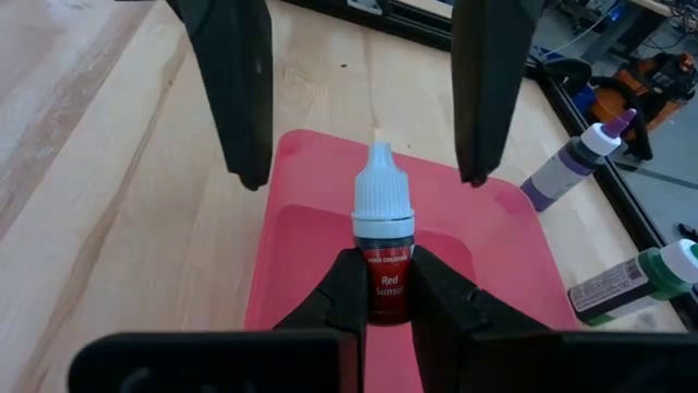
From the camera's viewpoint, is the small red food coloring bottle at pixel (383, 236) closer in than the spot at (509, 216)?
Yes
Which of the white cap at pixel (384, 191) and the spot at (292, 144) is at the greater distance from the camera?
The spot at (292, 144)
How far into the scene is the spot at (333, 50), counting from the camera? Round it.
42 cm
